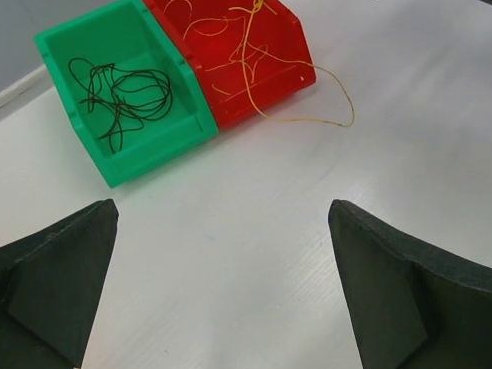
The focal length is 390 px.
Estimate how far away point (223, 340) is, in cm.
32.6
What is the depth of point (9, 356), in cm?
8.1
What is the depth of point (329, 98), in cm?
43.9
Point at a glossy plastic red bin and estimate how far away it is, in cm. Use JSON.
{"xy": [207, 49], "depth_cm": 47.7}
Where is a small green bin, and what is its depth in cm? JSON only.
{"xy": [120, 34], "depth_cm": 44.8}
